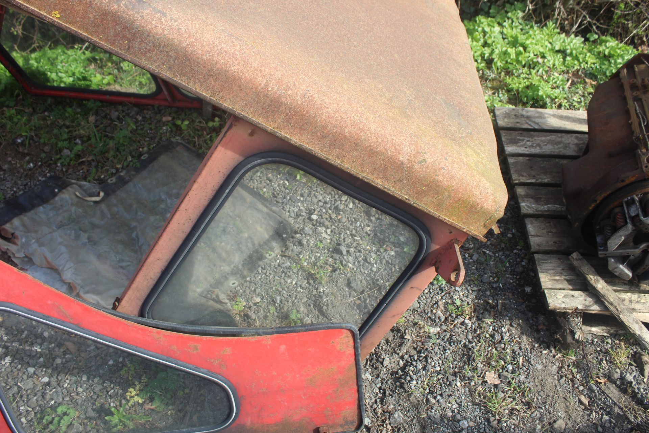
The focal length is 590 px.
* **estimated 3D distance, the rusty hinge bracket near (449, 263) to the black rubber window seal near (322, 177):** 0.37 meters.
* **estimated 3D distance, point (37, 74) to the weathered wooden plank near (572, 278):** 2.51 meters.
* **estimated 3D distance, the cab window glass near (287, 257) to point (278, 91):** 0.43 meters.
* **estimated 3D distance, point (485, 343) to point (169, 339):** 1.28 meters.
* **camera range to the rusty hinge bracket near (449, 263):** 1.40 meters.
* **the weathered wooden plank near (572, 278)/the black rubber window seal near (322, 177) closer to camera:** The black rubber window seal.
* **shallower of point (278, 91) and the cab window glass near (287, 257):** Point (278, 91).
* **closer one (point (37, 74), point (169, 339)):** Point (169, 339).
